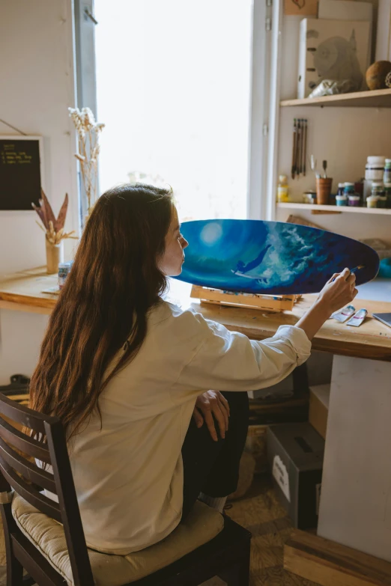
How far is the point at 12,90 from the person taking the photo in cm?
219

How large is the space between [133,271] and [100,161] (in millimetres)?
1524

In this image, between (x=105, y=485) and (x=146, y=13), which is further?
(x=146, y=13)

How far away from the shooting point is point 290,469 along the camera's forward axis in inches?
72.4

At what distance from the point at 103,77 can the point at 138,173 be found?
44 centimetres

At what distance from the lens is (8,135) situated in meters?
2.21

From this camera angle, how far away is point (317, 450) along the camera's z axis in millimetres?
1888

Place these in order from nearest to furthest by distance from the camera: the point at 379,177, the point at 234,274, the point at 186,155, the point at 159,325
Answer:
the point at 159,325 → the point at 234,274 → the point at 379,177 → the point at 186,155

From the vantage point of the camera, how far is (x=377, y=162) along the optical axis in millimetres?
2020

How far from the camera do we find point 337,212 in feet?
7.61

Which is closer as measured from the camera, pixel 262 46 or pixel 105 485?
pixel 105 485

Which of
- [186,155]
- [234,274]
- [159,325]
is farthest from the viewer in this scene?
[186,155]

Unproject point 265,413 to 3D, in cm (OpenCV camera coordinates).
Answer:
(29, 49, 214)

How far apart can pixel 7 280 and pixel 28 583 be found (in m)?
1.16

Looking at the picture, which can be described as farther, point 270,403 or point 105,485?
point 270,403

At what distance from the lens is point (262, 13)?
222 cm

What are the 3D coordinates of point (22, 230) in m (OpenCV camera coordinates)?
(-0.76, -0.27, 2.30)

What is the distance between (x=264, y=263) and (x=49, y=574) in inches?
36.8

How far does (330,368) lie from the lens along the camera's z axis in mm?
2434

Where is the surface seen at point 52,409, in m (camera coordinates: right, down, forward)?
(-0.28, 0.23, 1.03)

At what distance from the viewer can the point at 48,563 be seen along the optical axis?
1.06 m

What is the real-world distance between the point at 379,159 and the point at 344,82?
342mm

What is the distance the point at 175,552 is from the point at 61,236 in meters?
1.39
